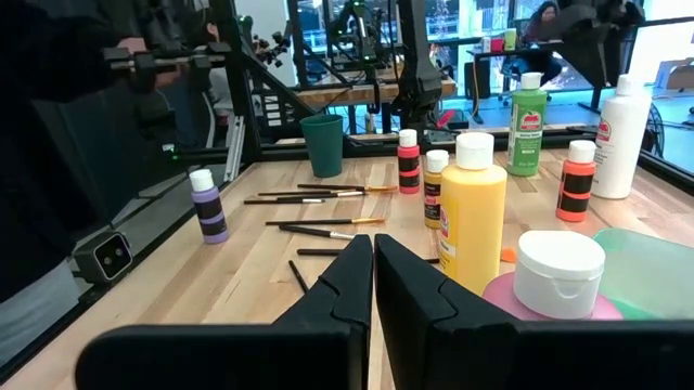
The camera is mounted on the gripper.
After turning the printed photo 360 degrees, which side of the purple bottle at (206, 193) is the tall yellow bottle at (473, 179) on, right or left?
right
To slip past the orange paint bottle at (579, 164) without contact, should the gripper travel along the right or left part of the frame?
left
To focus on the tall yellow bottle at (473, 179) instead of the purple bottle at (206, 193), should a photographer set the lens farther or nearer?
nearer
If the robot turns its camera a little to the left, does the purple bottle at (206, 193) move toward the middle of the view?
yes
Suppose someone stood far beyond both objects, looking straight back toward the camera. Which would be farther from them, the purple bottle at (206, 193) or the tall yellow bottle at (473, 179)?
the tall yellow bottle
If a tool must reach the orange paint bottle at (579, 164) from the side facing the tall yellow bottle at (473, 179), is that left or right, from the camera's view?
left
